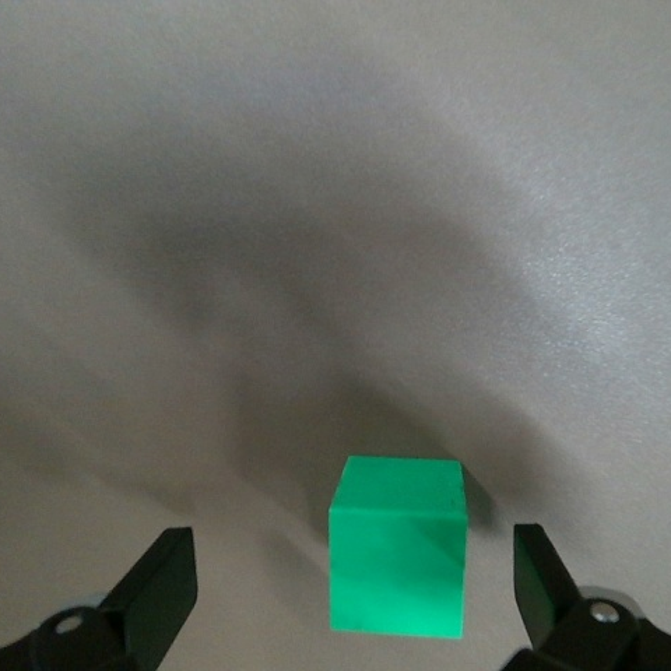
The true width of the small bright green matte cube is 3.2 centimeters.
